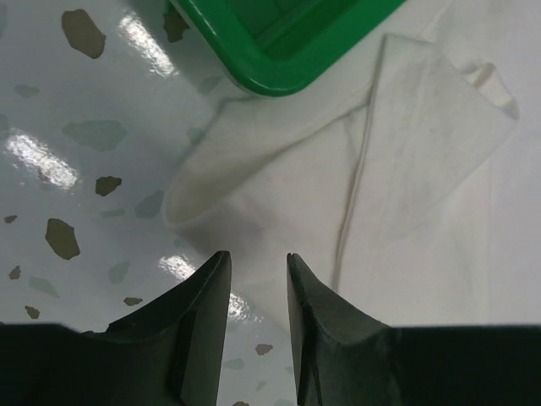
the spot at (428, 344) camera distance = 3.2 cm
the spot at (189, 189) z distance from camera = 16.6 cm
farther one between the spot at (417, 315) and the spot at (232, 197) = The spot at (417, 315)
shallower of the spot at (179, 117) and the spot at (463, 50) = The spot at (179, 117)
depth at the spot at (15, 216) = 14.6 cm
